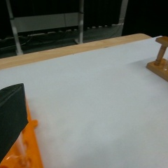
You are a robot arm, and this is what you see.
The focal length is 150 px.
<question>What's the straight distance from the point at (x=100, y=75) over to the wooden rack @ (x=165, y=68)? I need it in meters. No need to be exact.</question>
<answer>0.17 m.</answer>
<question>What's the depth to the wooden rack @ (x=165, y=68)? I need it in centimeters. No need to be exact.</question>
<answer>39 cm.</answer>
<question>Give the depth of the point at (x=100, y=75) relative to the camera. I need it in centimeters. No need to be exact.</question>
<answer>38 cm.</answer>
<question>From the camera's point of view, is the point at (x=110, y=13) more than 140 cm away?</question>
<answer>Yes.</answer>
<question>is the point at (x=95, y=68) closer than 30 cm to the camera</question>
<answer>No.</answer>
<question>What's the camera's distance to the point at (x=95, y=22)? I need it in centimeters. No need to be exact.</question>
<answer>241 cm.</answer>
